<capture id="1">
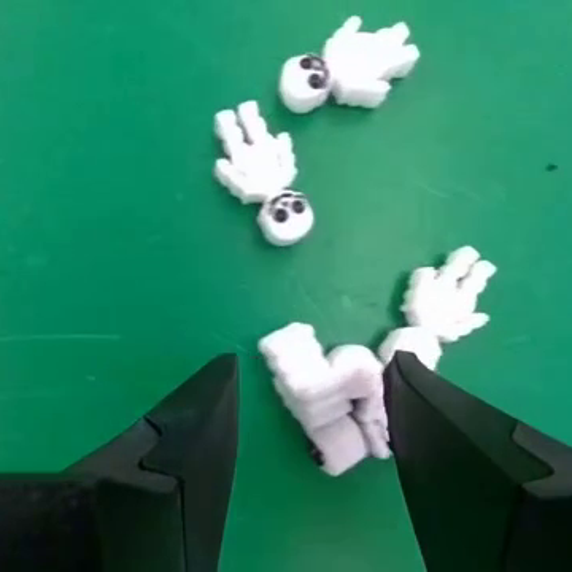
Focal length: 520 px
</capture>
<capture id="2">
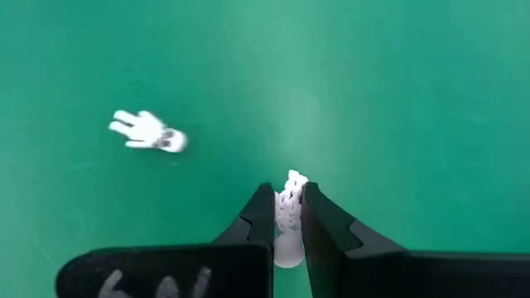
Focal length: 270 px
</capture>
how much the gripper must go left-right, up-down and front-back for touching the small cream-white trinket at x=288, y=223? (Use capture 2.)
Move the gripper 0.3cm left, 0.5cm down and 1.2cm back.

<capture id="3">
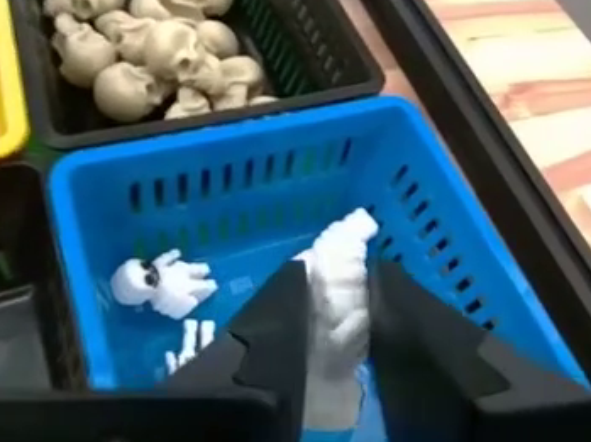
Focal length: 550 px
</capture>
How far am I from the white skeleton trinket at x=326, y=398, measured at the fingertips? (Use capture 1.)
Around 0.8cm, I'd say.

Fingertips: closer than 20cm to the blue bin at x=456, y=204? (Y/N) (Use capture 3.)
Y

